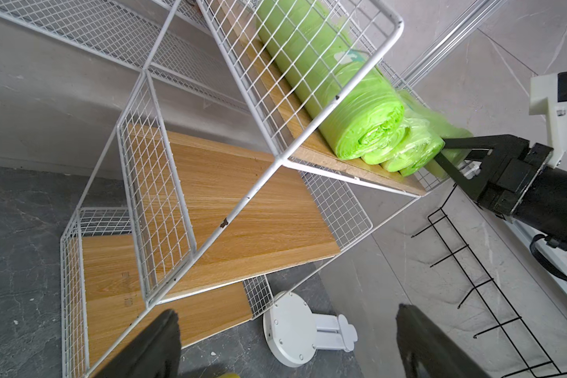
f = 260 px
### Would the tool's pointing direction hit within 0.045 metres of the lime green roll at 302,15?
No.

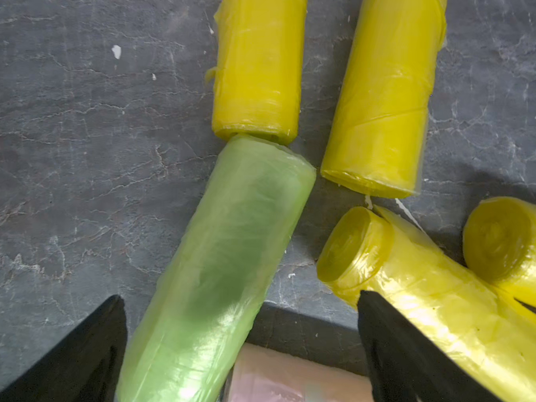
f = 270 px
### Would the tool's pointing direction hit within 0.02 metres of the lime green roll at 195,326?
No.

